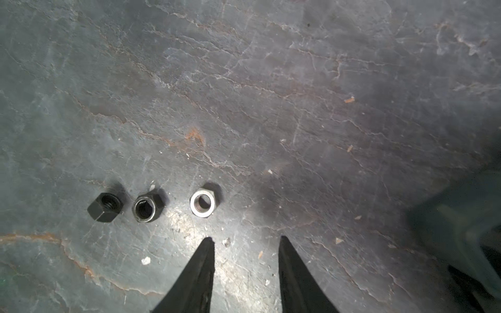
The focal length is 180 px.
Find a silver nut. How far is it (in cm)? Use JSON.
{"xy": [202, 201], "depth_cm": 15.6}
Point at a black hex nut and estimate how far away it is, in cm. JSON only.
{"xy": [105, 208], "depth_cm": 14.1}
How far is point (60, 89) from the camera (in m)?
0.172
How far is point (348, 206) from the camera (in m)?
0.147
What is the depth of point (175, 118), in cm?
16.2
